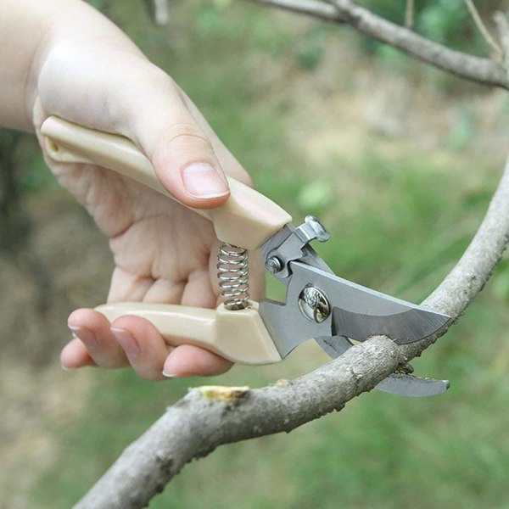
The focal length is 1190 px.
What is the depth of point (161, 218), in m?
0.557
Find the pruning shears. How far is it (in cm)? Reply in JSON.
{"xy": [282, 259], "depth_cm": 43.6}
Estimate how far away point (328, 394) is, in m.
0.341
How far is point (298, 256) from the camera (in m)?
0.432
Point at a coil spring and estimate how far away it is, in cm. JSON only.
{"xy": [233, 276], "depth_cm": 46.3}
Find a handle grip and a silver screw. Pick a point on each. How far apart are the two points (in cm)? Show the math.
Handle grip: at (132, 164), depth ≈ 46.2 cm
Silver screw: at (314, 304), depth ≈ 42.6 cm
Gap across the image ≈ 8.6 cm
Depth gap = 46.2 − 42.6 = 3.6 cm
Straight-line distance = √(gap across the image² + depth gap²) = √(8.6² + 3.6²) = 9.3 cm
